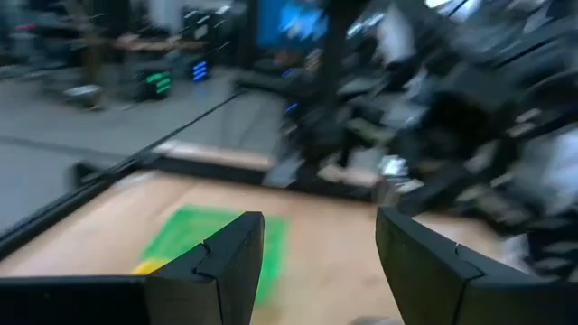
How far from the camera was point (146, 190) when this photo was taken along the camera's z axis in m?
0.538

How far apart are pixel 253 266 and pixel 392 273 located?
4.3 centimetres

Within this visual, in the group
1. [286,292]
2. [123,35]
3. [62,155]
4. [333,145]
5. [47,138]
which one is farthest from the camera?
[123,35]

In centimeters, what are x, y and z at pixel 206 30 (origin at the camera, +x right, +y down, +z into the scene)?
(-156.5, -248.9, 535.6)

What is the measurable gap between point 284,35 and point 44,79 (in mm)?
4414

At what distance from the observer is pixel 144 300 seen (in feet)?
0.119

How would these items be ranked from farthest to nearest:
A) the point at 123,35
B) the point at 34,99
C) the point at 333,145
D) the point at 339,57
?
the point at 123,35, the point at 34,99, the point at 333,145, the point at 339,57

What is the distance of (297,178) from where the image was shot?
0.617 m

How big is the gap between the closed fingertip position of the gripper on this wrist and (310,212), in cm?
44.3

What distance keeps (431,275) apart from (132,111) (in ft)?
14.154

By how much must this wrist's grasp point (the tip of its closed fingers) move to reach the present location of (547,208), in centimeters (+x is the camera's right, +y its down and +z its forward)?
(17.9, 1.3, 10.4)

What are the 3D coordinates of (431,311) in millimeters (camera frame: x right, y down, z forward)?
(34, 36, 71)

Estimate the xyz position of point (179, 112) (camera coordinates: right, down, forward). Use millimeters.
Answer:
(-1531, -725, 3987)

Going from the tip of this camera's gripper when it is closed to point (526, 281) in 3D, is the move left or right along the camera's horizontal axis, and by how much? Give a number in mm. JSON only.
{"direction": "right", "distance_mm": 36}

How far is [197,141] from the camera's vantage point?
10.204 ft

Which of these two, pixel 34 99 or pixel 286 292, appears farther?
pixel 34 99

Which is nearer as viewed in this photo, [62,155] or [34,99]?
[62,155]

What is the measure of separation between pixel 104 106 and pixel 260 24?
3.678m

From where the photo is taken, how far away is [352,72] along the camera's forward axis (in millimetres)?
521

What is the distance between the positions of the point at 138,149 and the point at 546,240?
2.936 meters

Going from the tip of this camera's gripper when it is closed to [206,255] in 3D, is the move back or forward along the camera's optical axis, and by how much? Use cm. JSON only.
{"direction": "back", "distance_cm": 4.2}

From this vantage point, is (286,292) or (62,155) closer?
(286,292)

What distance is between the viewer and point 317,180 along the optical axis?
0.623 m

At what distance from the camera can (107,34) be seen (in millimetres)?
3941

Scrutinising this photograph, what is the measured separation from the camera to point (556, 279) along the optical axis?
1.979ft

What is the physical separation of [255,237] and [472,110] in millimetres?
221

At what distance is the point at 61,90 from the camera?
3.713m
